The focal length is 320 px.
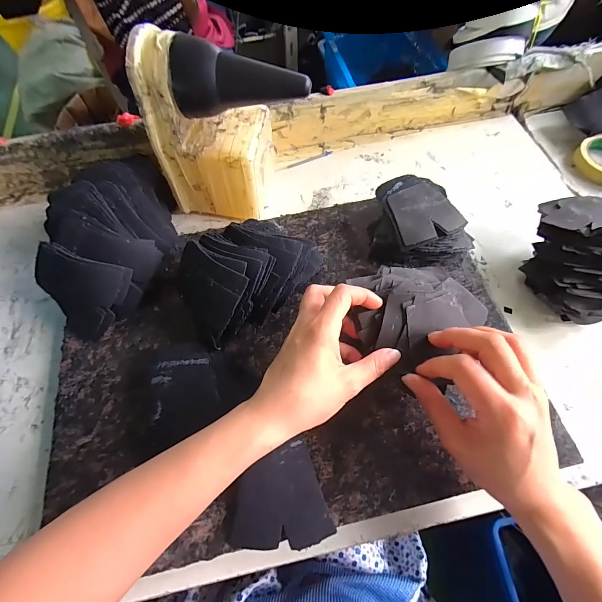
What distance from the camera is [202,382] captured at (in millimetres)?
308

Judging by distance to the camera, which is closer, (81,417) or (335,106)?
(81,417)

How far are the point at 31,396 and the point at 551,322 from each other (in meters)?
0.622

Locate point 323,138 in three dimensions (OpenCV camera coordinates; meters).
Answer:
(0.038, -0.269, 0.522)

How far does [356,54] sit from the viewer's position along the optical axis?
1205mm

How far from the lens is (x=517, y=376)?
0.227 metres

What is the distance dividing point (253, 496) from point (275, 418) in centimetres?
11.2

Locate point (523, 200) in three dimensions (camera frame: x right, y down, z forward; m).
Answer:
(0.324, -0.147, 0.459)

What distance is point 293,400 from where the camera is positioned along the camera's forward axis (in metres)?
0.236

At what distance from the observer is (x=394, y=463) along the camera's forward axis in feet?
0.989

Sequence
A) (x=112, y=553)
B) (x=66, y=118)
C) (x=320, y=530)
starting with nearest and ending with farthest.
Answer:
(x=112, y=553), (x=320, y=530), (x=66, y=118)

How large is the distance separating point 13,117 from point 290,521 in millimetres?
2734

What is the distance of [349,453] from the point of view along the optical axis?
12.05 inches

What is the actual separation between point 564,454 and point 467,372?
0.172 metres

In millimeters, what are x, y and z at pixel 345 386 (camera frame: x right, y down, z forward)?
(35, 68, 249)

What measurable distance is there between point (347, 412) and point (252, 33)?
73.68 inches

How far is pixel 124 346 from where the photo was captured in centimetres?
36.2

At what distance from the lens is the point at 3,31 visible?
155.6 cm

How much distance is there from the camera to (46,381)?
0.374 meters

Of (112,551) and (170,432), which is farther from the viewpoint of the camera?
(170,432)

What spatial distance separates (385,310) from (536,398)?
12.7 centimetres

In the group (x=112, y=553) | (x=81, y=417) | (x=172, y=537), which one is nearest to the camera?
(x=112, y=553)
